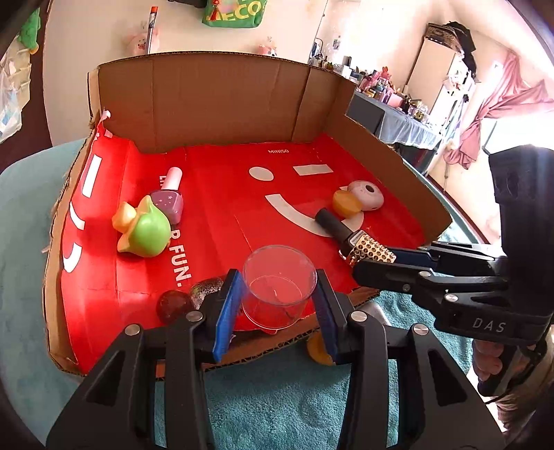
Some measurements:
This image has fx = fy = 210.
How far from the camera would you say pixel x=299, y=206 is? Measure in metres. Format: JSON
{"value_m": 0.237}
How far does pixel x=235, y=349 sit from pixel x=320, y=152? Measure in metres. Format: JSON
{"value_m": 0.324}
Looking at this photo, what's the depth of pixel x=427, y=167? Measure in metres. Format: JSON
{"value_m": 1.733}
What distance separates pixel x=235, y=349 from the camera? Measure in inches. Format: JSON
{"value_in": 3.9}
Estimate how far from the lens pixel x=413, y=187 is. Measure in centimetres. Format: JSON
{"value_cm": 23.1}
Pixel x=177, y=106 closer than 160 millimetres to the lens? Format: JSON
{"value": false}
